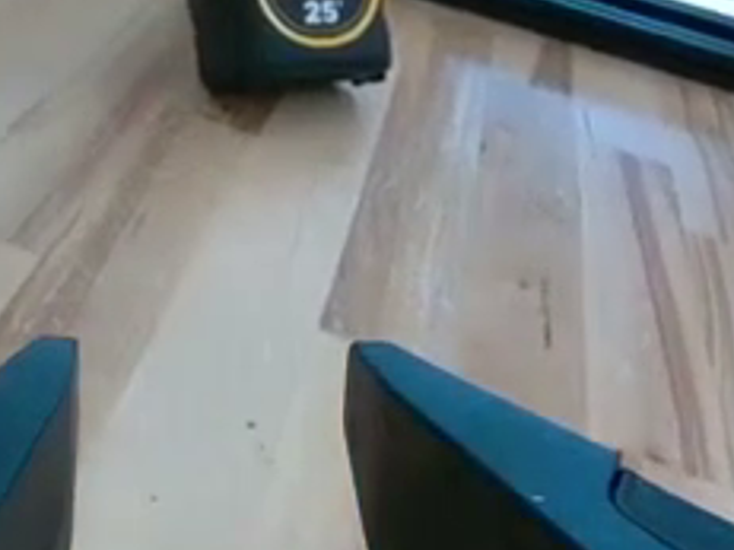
Determine whether the surface at (621,548) or the surface at (81,182) is closer to the camera.
The surface at (621,548).

The surface at (61,462) is it farther from camera than the surface at (312,488)? Answer yes or no.
No.

hey which is further back, the surface at (729,503) or the surface at (443,379)
The surface at (729,503).

